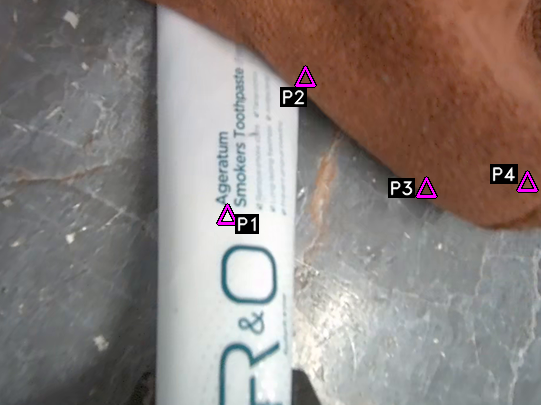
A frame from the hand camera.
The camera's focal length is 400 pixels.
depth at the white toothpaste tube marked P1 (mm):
86
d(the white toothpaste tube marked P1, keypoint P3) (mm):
69
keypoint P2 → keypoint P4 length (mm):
65
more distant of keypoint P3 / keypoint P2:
keypoint P3
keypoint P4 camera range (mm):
116
